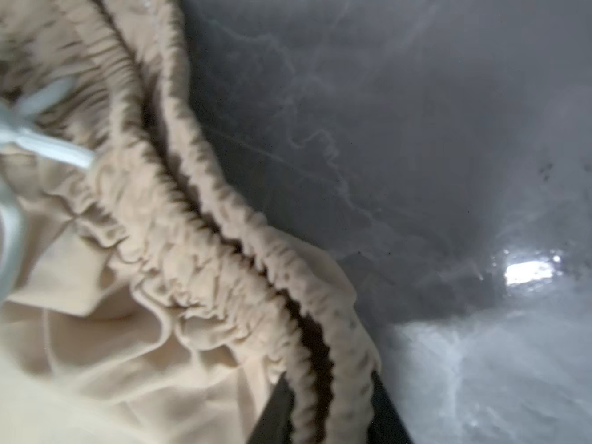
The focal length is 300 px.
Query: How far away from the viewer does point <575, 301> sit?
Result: Approximately 8.0 centimeters
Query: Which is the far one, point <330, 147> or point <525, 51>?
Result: Point <330, 147>
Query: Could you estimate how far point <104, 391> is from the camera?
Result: Approximately 14.4 centimeters
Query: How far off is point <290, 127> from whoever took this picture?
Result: Approximately 9.7 centimeters
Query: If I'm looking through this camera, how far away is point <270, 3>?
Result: Approximately 8.7 centimeters
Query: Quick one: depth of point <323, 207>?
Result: Approximately 10.2 centimeters
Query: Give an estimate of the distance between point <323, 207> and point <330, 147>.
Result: Approximately 1.9 centimeters
